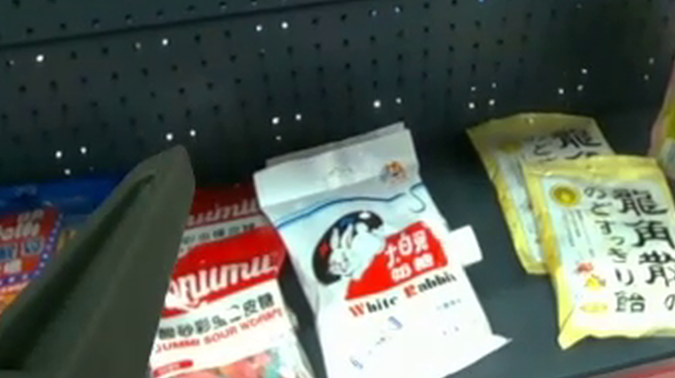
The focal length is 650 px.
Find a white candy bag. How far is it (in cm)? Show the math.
Pixel: (345, 199)
Opposite edges: (307, 297), (449, 230)
Size in the image = √((449 − 307)² + (297 − 230)²) = 157 px
Physical size ≈ 12.7 cm
Depth = focal length × physical size / size in the image = 650 × 12.7 / 157 = 52.6 cm
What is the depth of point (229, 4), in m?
0.528
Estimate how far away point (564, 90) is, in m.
0.684
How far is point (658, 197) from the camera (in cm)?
59.0
